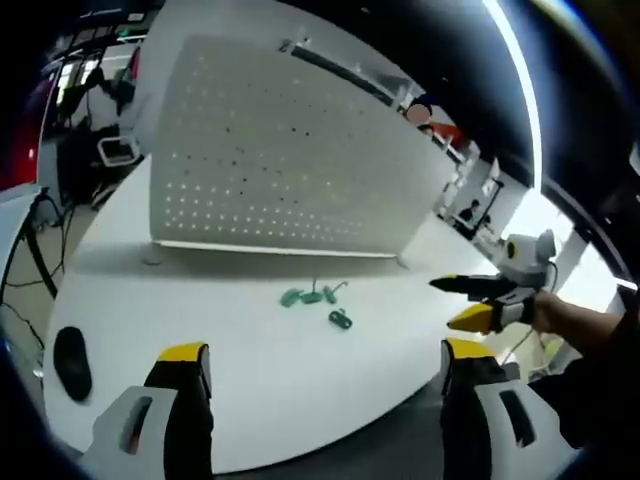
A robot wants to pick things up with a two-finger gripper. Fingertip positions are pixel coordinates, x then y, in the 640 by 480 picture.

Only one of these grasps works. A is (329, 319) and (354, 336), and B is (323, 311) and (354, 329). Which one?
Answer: B

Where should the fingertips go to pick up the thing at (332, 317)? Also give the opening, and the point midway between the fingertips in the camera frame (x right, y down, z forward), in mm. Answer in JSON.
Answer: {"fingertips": [[325, 310], [353, 332]], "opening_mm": 64, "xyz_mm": [29, 137, 365]}

